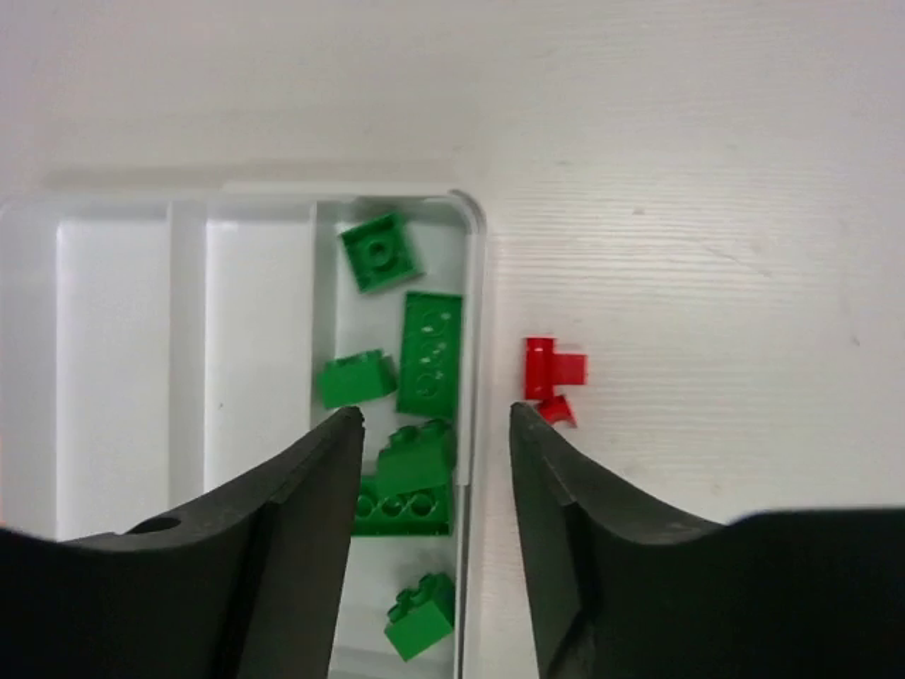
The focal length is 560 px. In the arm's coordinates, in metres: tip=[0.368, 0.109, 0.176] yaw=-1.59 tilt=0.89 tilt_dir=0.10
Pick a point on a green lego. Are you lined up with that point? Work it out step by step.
Green lego: pixel (431, 331)
Spot straight below the gripper: (486, 383)
Gap right in the picture ≈ -0.028 m
Gap up in the picture ≈ 0.027 m
Picture right, in the arm's axes = (cos(yaw), sin(yaw)) = (cos(-1.59), sin(-1.59)) = (-0.019, -1.000)
Picture up, in the arm's axes = (-sin(yaw), cos(yaw)) = (1.000, -0.019)
Move = gap right × picture right + gap up × picture up = -0.028 × (-0.019, -1.000) + 0.027 × (1.000, -0.019) = (0.028, 0.027) m
Goal = tip + move = (0.368, 0.109) + (0.028, 0.027) = (0.396, 0.136) m
Length of the move = √(0.028² + 0.027²) = 0.039 m
Lined up (within 0.02 m)? 0.039 ≥ 0.02, so no
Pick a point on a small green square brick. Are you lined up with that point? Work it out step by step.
Small green square brick: pixel (416, 460)
Spot straight below the gripper: (486, 383)
Gap right in the picture ≈ -0.030 m
Gap up in the picture ≈ -0.033 m
Picture right, in the arm's axes = (cos(yaw), sin(yaw)) = (cos(-1.59), sin(-1.59)) = (-0.019, -1.000)
Picture up, in the arm's axes = (-sin(yaw), cos(yaw)) = (1.000, -0.019)
Move = gap right × picture right + gap up × picture up = -0.030 × (-0.019, -1.000) + (-0.033) × (1.000, -0.019) = (-0.032, 0.031) m
Goal = tip + move = (0.368, 0.109) + (-0.032, 0.031) = (0.336, 0.140) m
Length of the move = √((-0.032)² + 0.031²) = 0.045 m
Lined up (within 0.02 m)? 0.045 ≥ 0.02, so no
